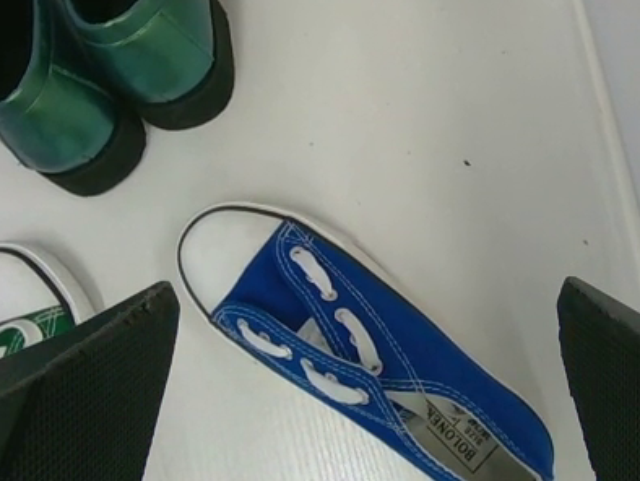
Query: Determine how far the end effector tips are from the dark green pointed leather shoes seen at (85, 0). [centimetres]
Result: 32.1 centimetres from the fingertips.
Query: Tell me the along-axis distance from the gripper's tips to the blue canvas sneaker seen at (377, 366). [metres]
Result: Estimated 0.068 metres.
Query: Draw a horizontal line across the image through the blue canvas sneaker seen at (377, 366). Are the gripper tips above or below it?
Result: The gripper tips appear above the blue canvas sneaker seen at (377, 366) in the image.
